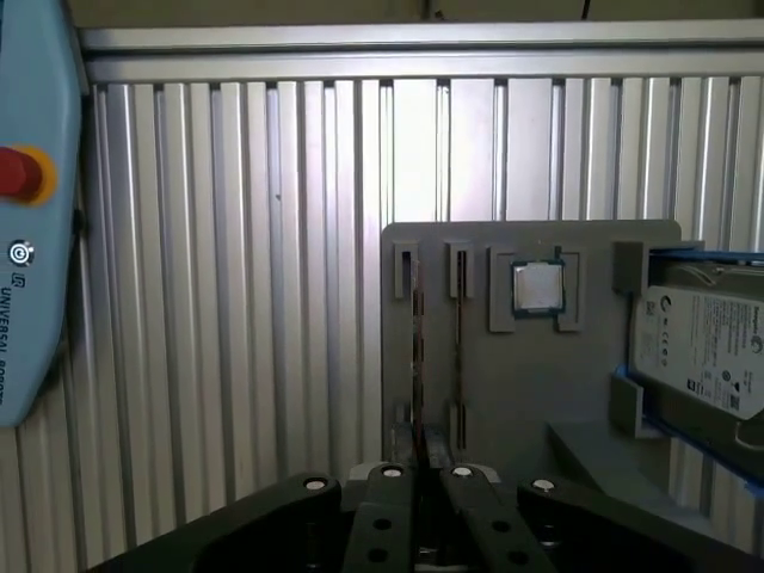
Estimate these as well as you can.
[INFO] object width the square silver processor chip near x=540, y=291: 1.3 inches.
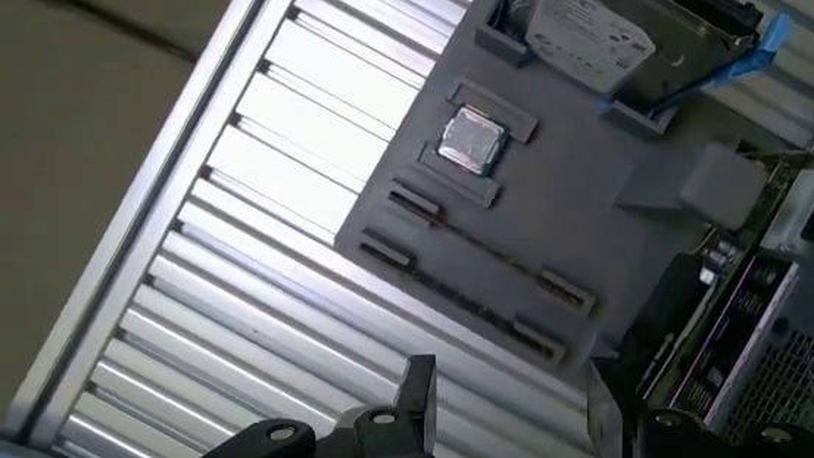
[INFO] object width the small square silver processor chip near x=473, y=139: 1.4 inches.
